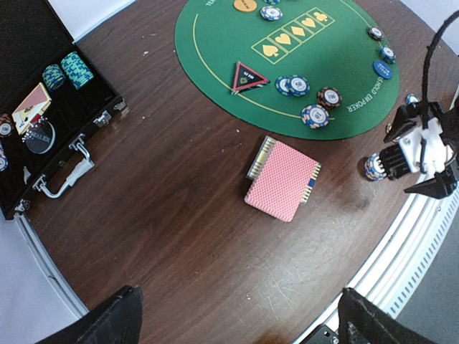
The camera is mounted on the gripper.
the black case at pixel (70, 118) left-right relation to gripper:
left
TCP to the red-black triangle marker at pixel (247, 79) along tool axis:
34.1 cm
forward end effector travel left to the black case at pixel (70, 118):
28.4 cm
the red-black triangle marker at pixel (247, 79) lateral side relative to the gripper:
right
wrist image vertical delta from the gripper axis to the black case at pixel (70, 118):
up by 4.2 cm
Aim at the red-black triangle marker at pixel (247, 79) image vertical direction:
up
